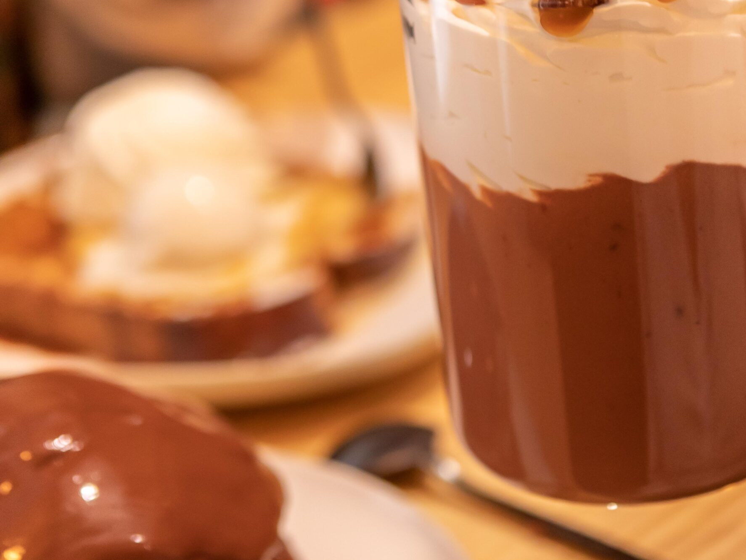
Which one is closer up, the whipped cream topping near <607, 69> or the scoop of ice cream near <149, 140>? Answer in a sentence.
=> That's the whipped cream topping.
Longest visible extent of the scoop of ice cream near <149, 140> (inches)? Answer in a sentence.
=> That's around 2.3 inches.
